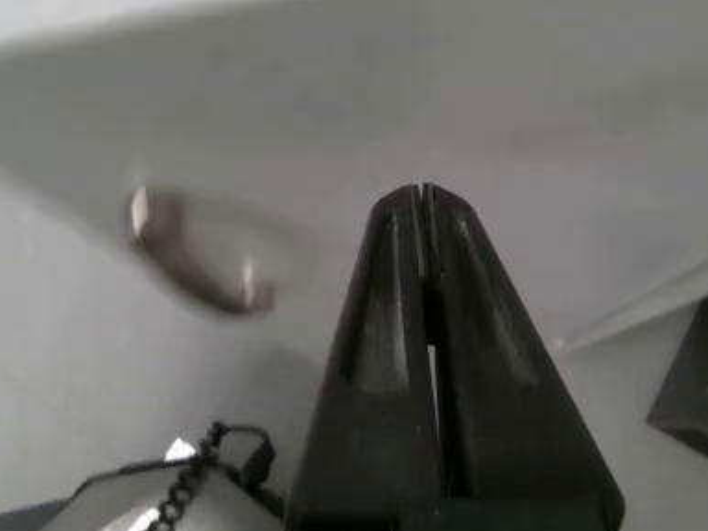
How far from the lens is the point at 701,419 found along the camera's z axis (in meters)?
0.678

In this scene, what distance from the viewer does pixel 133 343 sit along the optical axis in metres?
0.996

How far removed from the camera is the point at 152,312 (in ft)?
3.289

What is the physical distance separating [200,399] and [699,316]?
752 millimetres

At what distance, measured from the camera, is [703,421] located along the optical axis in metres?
0.670

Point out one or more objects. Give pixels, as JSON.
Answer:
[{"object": "metal handle", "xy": [190, 273]}]

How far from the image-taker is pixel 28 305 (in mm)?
1033

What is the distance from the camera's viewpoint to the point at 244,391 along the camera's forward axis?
961 millimetres

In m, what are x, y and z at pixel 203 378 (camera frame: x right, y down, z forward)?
(-0.233, 0.176, 0.972)

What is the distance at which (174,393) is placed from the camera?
3.194 feet

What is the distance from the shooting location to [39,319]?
3.364ft

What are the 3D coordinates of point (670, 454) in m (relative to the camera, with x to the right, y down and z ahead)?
(0.458, 0.273, 0.873)
